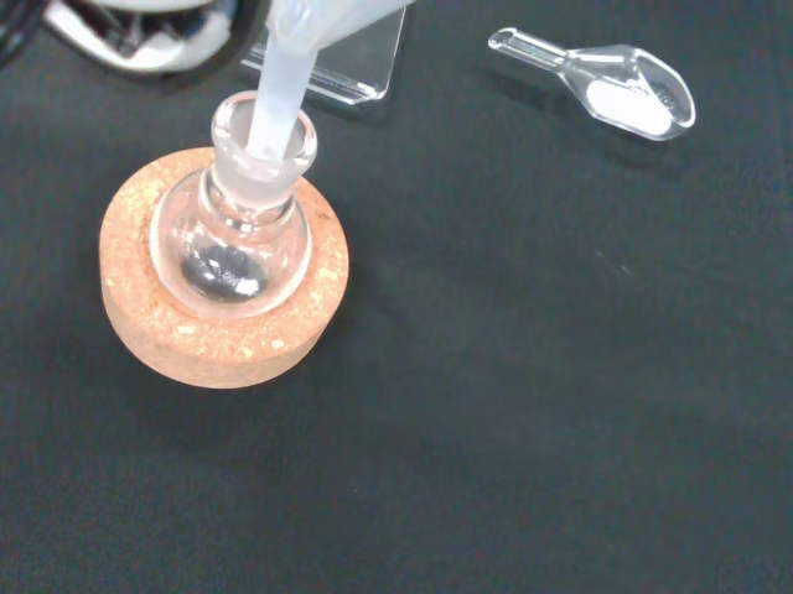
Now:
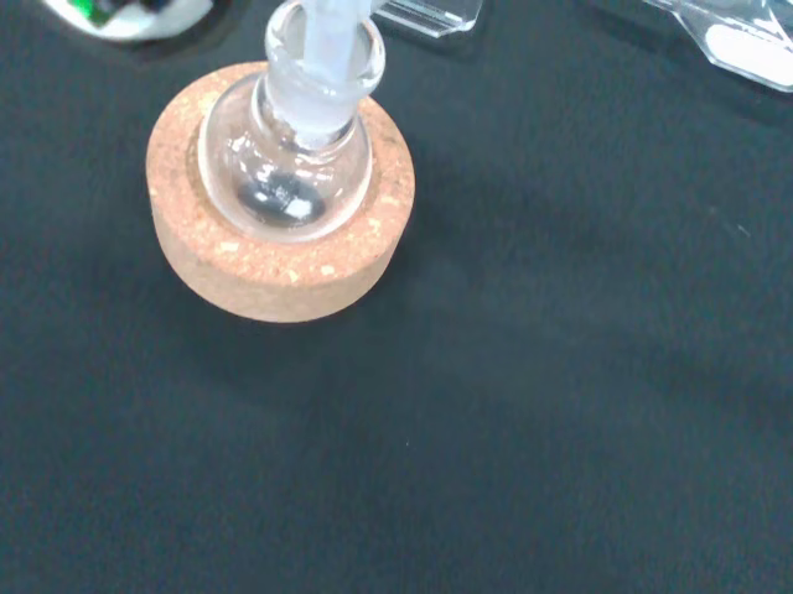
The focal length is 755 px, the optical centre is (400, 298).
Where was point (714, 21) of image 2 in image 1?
[593, 79]
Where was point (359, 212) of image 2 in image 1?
[302, 285]
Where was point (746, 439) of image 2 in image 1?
[638, 455]
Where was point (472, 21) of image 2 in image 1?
[384, 91]
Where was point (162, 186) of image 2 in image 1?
[118, 276]
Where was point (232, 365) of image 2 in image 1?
[189, 433]
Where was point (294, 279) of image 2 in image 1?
[248, 355]
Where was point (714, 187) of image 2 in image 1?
[600, 231]
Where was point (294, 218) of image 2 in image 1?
[244, 295]
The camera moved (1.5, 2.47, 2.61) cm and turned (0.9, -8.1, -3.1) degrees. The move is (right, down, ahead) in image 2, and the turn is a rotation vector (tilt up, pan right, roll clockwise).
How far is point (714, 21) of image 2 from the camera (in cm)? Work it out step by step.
Match in image 1: (593, 79)
Lens distortion: small
Corrected for the turn = (593, 79) rotated by (-0.9, 8.1, 3.1) degrees = (723, 96)
Shift in y = 96 - 21 = 75 px
Pixels from centre = 96 - 298 = -202 px
Depth = (focal length · move down - pixels from centre · move ahead) / shift = (755 · 2.47 - (-202) · 2.61) / 75 = (1864.85 - (-527.22)) / 75 = 2392.07 / 75 = 31.9 cm
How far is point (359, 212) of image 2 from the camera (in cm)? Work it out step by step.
Match in image 1: (302, 285)
Lens distortion: small
Corrected for the turn = (302, 285) rotated by (-0.9, 8.1, 3.1) degrees = (410, 295)
Shift in y = 295 - 212 = 83 px
Pixels from centre = 295 - 298 = -3 px
Depth = (focal length · move down - pixels from centre · move ahead) / shift = (755 · 2.47 - (-3) · 2.61) / 83 = (1864.85 - (-7.83)) / 83 = 1872.68 / 83 = 22.6 cm
